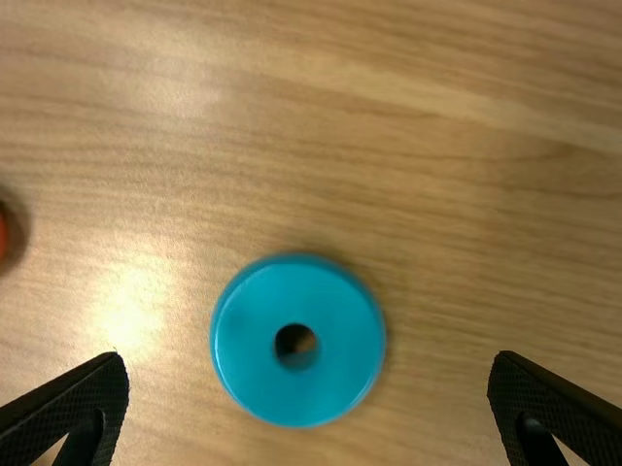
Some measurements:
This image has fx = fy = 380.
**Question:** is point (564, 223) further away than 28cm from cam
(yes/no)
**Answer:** no

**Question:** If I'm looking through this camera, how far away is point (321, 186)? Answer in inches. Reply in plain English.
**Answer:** The distance between the lens and point (321, 186) is 6in.

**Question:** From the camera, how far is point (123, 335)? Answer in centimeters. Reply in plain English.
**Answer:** In this image, the depth of point (123, 335) is roughly 15cm.

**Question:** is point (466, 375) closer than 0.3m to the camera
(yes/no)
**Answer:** yes

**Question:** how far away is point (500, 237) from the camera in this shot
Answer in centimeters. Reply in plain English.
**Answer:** Along the camera's viewing axis, point (500, 237) is 15cm out.

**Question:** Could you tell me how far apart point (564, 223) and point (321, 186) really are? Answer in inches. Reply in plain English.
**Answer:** Straight-line distance, point (564, 223) to point (321, 186): 4in.

